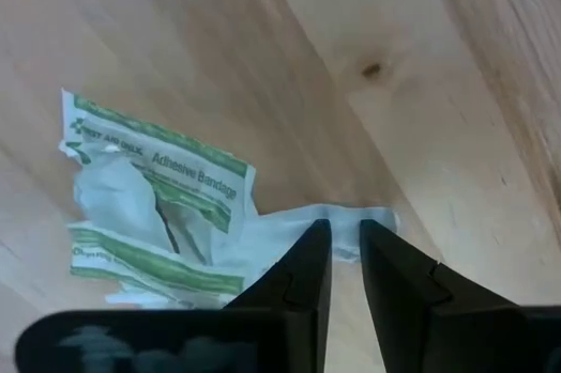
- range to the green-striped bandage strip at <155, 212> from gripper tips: 0.059 m
